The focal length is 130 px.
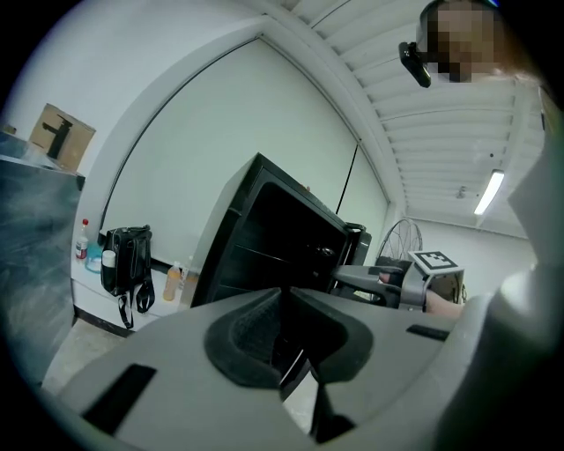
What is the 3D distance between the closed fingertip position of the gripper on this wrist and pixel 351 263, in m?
0.33

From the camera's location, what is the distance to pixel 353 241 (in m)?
0.39

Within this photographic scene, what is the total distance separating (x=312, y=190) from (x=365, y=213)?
4.053ft

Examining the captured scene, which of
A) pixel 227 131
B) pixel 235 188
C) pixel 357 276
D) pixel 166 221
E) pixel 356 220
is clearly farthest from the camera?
pixel 356 220

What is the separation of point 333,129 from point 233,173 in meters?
1.28

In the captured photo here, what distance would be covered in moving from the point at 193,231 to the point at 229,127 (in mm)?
701

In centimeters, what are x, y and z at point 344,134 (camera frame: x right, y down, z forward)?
(75.6, -114.1, 139.8)

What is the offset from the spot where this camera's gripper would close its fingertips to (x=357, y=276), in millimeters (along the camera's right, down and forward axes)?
(98, 21, 60)

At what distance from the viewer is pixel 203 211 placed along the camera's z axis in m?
0.71

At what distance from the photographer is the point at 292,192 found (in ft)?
0.86

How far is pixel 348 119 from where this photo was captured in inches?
53.83

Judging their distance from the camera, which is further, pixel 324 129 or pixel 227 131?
pixel 324 129

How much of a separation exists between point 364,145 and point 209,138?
203.8 cm

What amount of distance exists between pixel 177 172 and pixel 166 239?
38.7 centimetres

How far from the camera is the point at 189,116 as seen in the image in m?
0.57

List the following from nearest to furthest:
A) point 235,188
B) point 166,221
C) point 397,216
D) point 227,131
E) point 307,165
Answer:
1. point 235,188
2. point 166,221
3. point 227,131
4. point 307,165
5. point 397,216

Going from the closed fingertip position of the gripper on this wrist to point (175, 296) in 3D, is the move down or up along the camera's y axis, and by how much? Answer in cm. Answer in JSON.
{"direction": "down", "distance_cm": 35.2}

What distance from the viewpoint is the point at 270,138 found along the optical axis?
886mm

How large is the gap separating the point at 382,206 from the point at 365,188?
93.1 centimetres

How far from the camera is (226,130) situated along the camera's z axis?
711 mm

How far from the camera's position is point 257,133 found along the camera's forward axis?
32.60 inches

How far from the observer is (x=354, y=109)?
47.85 inches

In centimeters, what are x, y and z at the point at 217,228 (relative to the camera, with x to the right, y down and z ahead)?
(-10.9, 0.6, 20.3)

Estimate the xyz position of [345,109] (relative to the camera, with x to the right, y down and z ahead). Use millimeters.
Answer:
(773, -1442, 1258)

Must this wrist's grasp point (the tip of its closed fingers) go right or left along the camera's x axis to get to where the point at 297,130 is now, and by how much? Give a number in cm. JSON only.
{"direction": "right", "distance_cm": 10.9}

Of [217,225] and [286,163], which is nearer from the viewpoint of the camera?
[217,225]

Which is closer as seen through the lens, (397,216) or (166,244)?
(166,244)
